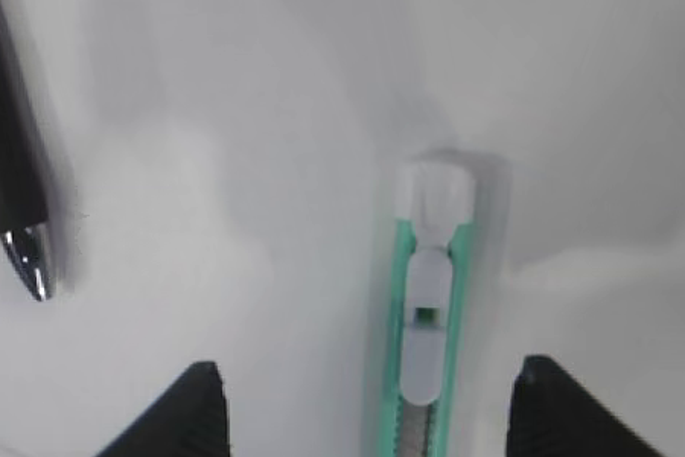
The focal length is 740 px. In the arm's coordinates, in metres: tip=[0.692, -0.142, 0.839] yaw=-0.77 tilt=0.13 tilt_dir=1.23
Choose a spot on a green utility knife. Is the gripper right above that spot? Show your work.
Green utility knife: pixel (436, 195)
Spot straight below the gripper: (368, 280)
Offset right in the image ≈ 0.013 m
Offset up in the image ≈ 0.022 m
Image right, in the arm's axes = (cos(yaw), sin(yaw)) = (cos(-0.77), sin(-0.77)) = (0.718, -0.696)
Image up, in the arm's axes = (-sin(yaw), cos(yaw)) = (0.696, 0.718)
Move = offset right * image right + offset up * image up = 0.013 * (0.718, -0.696) + 0.022 * (0.696, 0.718) = (0.025, 0.007) m
Goal = tip + move = (0.692, -0.142) + (0.025, 0.007) = (0.717, -0.135) m
Length of the move = sqrt(0.025^2 + 0.007^2) = 0.026 m
Lined up (within 0.02 m)? 0.026 >= 0.02, so no
